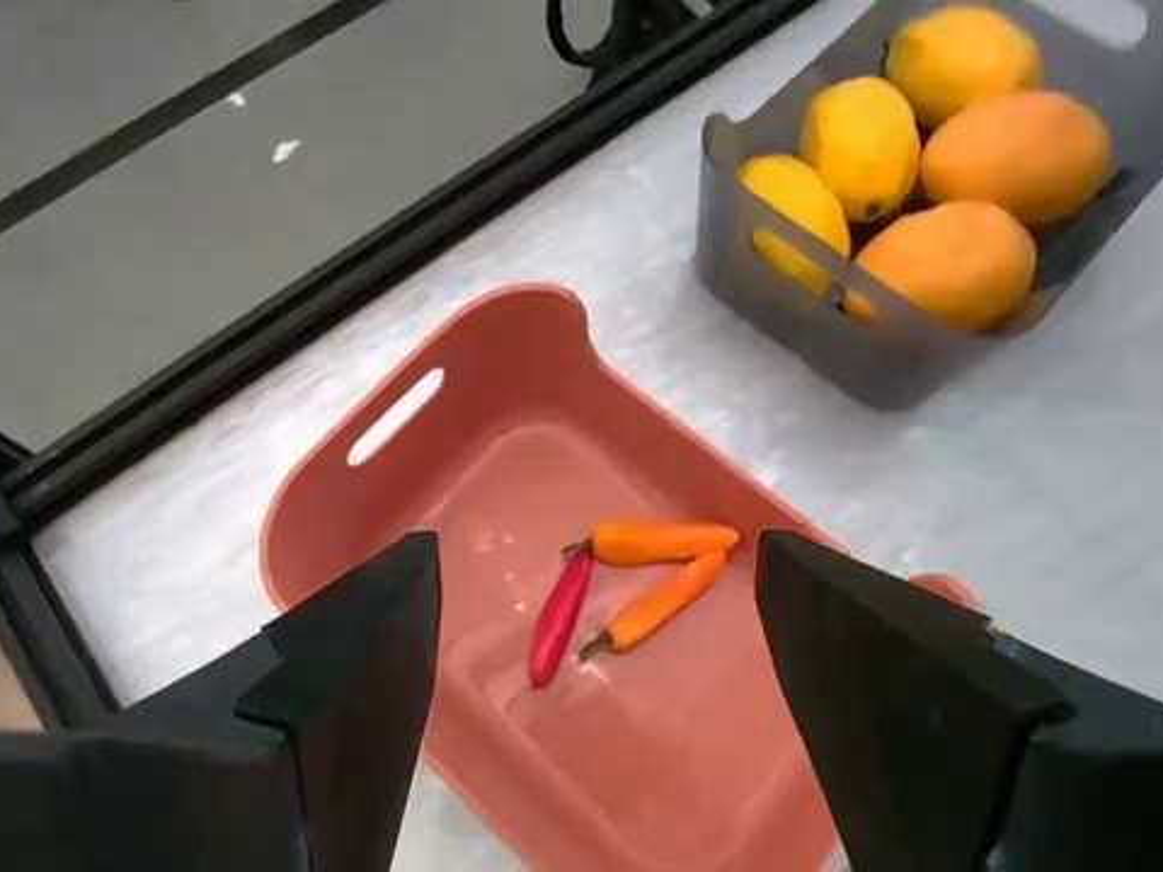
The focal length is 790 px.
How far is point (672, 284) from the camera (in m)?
0.366
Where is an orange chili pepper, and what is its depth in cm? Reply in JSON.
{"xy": [669, 597], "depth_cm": 29.8}
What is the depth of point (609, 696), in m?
0.297
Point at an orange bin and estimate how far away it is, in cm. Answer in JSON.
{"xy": [631, 771], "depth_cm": 28.7}
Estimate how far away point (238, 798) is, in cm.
5.0
